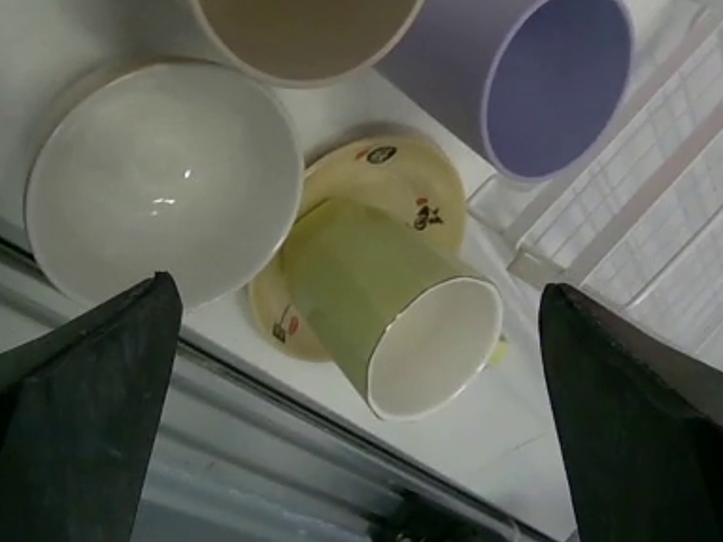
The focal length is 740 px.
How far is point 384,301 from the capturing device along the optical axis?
13.53 inches

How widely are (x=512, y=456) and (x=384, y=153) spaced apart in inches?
15.34

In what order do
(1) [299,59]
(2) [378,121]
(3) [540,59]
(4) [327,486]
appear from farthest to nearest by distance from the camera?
(4) [327,486], (2) [378,121], (3) [540,59], (1) [299,59]

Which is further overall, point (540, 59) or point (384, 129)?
point (384, 129)

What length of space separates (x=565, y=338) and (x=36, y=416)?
8.6 cm

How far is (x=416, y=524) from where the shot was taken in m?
0.644

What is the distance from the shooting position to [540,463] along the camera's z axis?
743 mm

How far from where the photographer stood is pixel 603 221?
0.587m

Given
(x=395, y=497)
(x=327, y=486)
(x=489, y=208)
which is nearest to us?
(x=489, y=208)

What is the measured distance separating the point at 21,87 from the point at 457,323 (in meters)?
0.237

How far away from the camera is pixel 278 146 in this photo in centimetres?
35.5

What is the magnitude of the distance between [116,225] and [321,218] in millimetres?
110

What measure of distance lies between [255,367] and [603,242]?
222mm

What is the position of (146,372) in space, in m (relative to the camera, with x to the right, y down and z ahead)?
(-0.038, 0.018, 0.134)

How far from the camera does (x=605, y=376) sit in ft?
0.352

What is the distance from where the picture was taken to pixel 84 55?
316mm

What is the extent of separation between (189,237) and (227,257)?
0.034 m

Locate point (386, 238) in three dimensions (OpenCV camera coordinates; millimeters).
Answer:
(13, -17, 381)

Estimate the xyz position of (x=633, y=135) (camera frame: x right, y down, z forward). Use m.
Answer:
(0.208, -0.104, 0.551)

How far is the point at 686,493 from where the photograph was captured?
0.261ft

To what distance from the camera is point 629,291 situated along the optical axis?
66.9 cm

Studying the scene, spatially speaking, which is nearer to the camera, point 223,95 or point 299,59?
point 299,59

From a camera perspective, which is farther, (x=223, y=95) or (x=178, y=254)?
(x=178, y=254)
